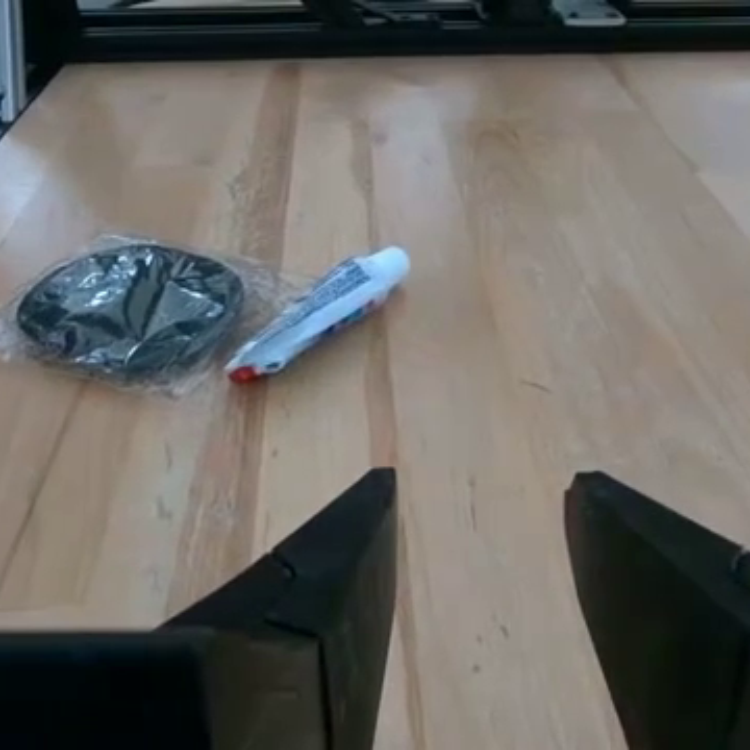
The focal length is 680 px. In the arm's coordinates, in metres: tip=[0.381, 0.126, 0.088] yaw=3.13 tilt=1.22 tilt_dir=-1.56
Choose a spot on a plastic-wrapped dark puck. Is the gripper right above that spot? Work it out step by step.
Plastic-wrapped dark puck: at (130, 311)
Spot straight below the gripper: (468, 729)
Offset right in the image ≈ -0.127 m
Offset up in the image ≈ 0.152 m
Image right, in the arm's axes = (cos(yaw), sin(yaw)) = (cos(3.13), sin(3.13)) = (-1.000, 0.012)
Image up, in the arm's axes = (-sin(yaw), cos(yaw)) = (-0.012, -1.000)
Move = offset right × image right + offset up × image up = -0.127 × (-1.000, 0.012) + 0.152 × (-0.012, -1.000) = (0.125, -0.154) m
Goal = tip + move = (0.381, 0.126) + (0.125, -0.154) = (0.506, -0.028) m
Length of the move = √(0.125² + (-0.154)²) = 0.198 m
Lined up (within 0.02 m)? 0.198 ≥ 0.02, so no
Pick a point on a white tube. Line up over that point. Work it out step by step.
White tube: at (357, 284)
Spot straight below the gripper: (468, 729)
Offset right in the image ≈ -0.036 m
Offset up in the image ≈ 0.162 m
Image right, in the arm's axes = (cos(yaw), sin(yaw)) = (cos(3.13), sin(3.13)) = (-1.000, 0.012)
Image up, in the arm's axes = (-sin(yaw), cos(yaw)) = (-0.012, -1.000)
Move = offset right × image right + offset up × image up = -0.036 × (-1.000, 0.012) + 0.162 × (-0.012, -1.000) = (0.034, -0.162) m
Goal = tip + move = (0.381, 0.126) + (0.034, -0.162) = (0.415, -0.036) m
Length of the move = √(0.034² + (-0.162)²) = 0.166 m
Lined up already (within 0.02 m)? 0.166 ≥ 0.02, so no
